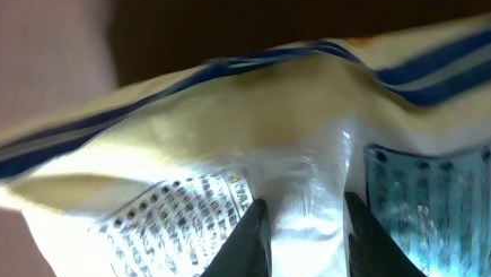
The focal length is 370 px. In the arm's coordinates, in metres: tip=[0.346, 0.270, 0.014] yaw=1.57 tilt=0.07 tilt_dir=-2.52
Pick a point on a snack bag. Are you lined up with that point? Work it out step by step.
Snack bag: at (178, 187)
Where the gripper would land: (297, 216)
Error right in the image ~ -0.032 m
Error up in the image ~ 0.007 m
Image right, in the arm's axes = (cos(yaw), sin(yaw)) = (cos(1.57), sin(1.57)) = (0.001, 1.000)
Image up, in the arm's axes = (-sin(yaw), cos(yaw)) = (-1.000, 0.001)
Move = error right * image right + error up * image up = -0.032 * (0.001, 1.000) + 0.007 * (-1.000, 0.001) = (-0.007, -0.032) m
Target = tip + move = (0.346, 0.270) + (-0.007, -0.032) = (0.339, 0.238) m
Length of the move = sqrt((-0.007)**2 + (-0.032)**2) = 0.033 m
Lined up (within 0.02 m)? 0.033 >= 0.02, so no
